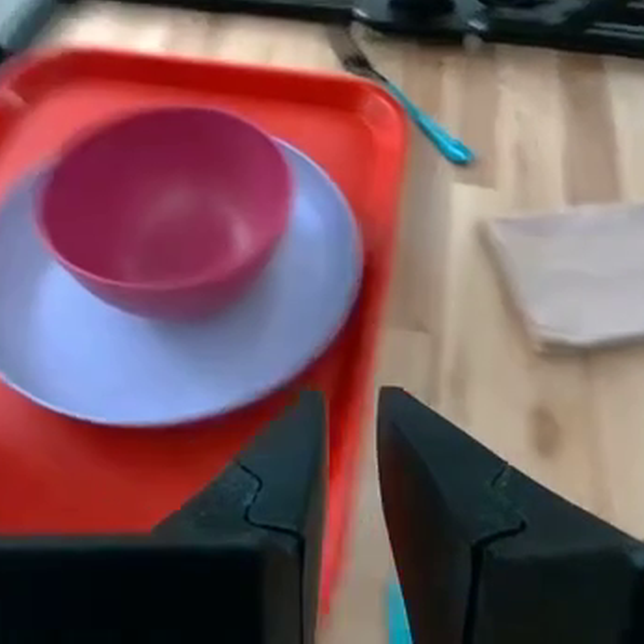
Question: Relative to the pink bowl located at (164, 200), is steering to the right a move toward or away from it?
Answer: away from

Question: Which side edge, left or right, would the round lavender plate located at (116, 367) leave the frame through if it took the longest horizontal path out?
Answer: right

